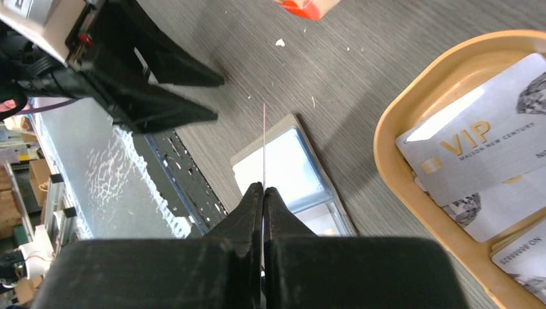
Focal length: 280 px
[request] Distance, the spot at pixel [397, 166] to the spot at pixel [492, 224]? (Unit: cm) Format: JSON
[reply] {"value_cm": 6.3}
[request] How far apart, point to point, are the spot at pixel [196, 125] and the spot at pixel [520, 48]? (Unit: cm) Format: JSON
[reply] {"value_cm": 30.8}
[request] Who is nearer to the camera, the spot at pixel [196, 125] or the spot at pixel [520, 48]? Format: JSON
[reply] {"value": "spot at pixel [520, 48]"}
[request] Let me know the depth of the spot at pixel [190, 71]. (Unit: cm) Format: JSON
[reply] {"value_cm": 28.8}
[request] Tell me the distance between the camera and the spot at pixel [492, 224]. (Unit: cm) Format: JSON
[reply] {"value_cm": 16.5}
